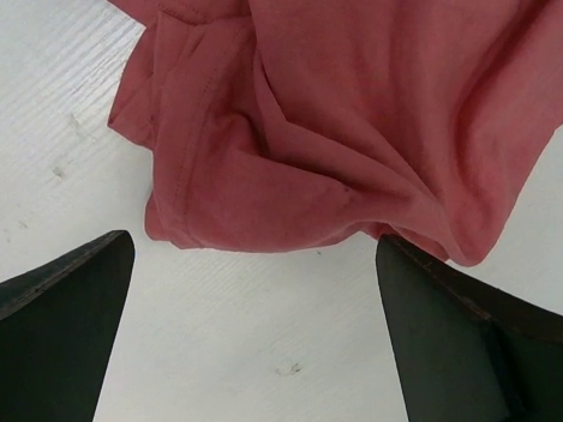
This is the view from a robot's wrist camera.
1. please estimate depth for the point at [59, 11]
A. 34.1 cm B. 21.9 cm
B.
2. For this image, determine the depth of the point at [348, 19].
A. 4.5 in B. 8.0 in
B.
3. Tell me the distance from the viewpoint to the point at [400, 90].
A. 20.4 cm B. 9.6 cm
A.
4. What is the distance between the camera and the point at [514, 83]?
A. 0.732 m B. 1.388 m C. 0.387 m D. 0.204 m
D.
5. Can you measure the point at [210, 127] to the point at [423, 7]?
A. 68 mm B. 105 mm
B.
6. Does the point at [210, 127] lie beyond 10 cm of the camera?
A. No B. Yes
B.
